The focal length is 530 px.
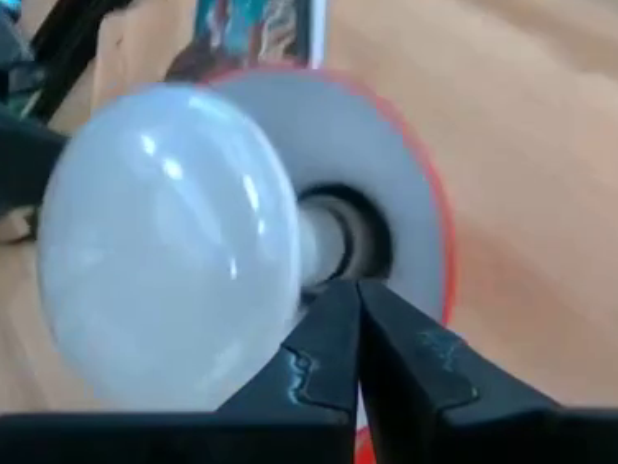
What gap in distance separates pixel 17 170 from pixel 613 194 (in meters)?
0.241

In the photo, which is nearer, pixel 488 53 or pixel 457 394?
pixel 457 394

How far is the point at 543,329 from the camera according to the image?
241mm

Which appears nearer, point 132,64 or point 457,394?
point 457,394

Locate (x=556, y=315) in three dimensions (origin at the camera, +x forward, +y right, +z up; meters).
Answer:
(0.239, 0.110, -0.037)

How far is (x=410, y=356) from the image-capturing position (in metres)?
0.072

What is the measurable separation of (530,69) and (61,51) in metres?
0.410

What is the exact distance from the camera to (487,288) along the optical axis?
25.7 cm

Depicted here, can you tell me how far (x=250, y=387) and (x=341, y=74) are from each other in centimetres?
29.0

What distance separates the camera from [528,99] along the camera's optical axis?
0.266m

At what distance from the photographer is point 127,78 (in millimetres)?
428

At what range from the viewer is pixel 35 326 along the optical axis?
0.430 metres

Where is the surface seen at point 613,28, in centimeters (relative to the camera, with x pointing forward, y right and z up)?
(25.2, 14.7, 9.8)

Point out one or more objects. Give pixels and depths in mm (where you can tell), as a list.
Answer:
- bulb [175, 247]: 132 mm
- shade [388, 224]

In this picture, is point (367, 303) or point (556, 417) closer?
point (556, 417)

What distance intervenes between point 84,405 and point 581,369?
1.049 feet

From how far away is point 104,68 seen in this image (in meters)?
0.444

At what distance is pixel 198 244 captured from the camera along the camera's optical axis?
5.19 inches
